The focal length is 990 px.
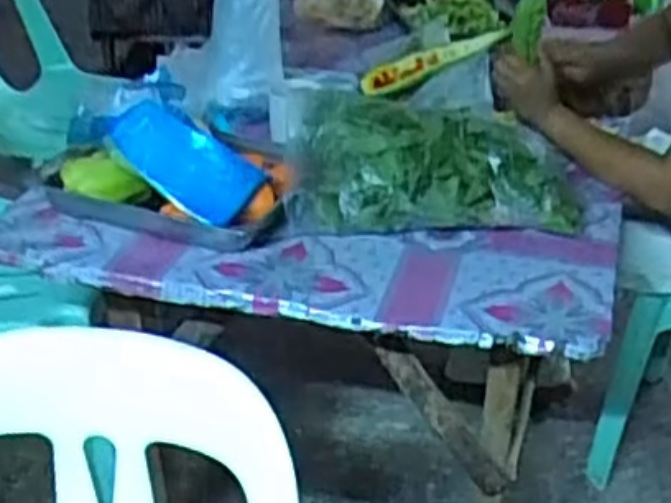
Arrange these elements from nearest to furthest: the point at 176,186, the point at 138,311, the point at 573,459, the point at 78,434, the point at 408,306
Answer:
the point at 78,434
the point at 408,306
the point at 176,186
the point at 138,311
the point at 573,459

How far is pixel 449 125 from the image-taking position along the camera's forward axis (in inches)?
51.85

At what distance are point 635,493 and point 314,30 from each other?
3.574ft

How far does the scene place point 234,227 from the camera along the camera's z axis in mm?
1257

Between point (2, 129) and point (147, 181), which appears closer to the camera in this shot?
point (147, 181)

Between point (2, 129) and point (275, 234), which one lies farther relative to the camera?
point (2, 129)

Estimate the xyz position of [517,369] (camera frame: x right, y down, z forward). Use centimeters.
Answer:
(23.7, 15.4, 127.0)

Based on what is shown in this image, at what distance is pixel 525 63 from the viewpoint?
1.505 m

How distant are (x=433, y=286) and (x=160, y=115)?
422 millimetres

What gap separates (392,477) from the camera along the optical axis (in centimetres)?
187.1

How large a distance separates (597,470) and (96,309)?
945 mm

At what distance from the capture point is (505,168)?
1.281m

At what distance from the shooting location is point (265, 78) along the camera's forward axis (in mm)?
1582

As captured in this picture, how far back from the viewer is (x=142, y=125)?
51.08 inches

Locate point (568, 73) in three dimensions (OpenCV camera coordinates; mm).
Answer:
(347, -267, 1466)

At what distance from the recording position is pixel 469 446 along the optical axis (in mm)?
1331

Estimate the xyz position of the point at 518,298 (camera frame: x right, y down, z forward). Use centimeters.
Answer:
(22.1, 5.6, 117.2)

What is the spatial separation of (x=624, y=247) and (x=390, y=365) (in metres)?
0.455

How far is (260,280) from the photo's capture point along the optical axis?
123.1cm

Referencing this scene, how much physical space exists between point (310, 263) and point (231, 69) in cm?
46.0

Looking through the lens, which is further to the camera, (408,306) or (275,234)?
(275,234)

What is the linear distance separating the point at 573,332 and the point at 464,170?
311 mm

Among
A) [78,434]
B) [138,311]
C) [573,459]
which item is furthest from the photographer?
[573,459]
